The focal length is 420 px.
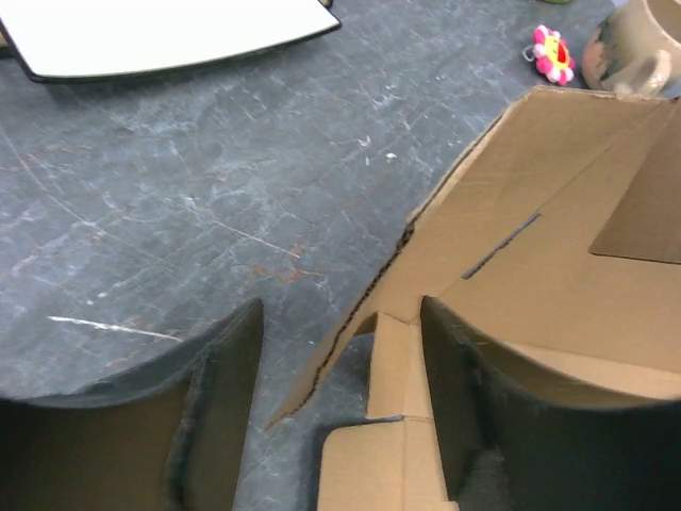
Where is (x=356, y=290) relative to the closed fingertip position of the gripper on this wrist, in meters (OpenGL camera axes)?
(0.009, -0.004, -0.134)

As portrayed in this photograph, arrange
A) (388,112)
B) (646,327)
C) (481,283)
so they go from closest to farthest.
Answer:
(481,283)
(646,327)
(388,112)

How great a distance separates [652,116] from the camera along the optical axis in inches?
5.30

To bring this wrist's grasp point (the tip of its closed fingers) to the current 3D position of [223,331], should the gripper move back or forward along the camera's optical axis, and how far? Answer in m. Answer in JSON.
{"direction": "back", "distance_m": 0.038}

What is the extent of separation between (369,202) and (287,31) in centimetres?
14.1

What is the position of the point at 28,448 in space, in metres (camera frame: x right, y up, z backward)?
(-0.032, -0.019, -0.042)

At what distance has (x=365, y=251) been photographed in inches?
11.68

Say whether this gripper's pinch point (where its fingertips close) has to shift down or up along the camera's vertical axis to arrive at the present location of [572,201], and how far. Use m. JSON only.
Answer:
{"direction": "up", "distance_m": 0.042}

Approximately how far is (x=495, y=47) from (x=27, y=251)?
1.517 feet

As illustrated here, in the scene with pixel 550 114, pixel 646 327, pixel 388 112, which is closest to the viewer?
pixel 550 114

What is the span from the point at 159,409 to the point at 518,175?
5.51 inches

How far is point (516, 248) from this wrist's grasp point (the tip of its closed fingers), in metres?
0.10

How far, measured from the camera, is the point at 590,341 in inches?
11.26

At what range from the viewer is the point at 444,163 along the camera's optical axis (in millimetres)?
356

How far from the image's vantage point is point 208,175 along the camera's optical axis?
280mm

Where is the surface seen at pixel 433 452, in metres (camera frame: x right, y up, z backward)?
(0.053, -0.119, -0.253)

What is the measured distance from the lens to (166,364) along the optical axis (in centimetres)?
8.9

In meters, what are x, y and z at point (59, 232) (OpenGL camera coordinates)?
(-0.165, 0.014, -0.236)

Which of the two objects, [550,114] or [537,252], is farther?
[537,252]

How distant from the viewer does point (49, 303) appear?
221 mm

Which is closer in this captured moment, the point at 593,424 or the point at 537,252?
the point at 593,424

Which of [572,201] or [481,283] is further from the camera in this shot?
[481,283]

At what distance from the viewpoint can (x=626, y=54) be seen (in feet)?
1.37

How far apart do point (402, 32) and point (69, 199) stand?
33.1 cm

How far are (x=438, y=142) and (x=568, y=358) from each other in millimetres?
202

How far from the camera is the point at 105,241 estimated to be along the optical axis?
243 mm

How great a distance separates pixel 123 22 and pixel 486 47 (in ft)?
1.15
